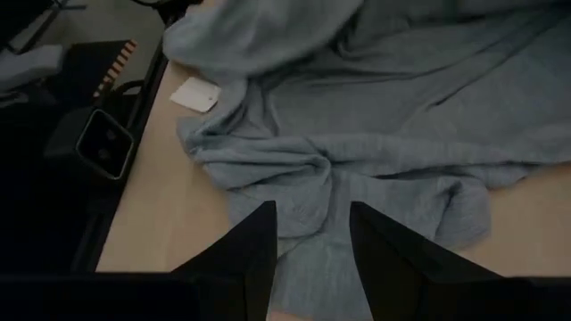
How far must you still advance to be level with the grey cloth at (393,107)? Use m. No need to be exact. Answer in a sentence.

In the gripper's forward direction, the gap from the tips to the grey cloth at (393,107) measures 0.14 metres.

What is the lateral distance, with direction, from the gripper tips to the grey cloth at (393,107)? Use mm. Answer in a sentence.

To line the gripper up with the grey cloth at (393,107), it needs to move 77 millimetres right.

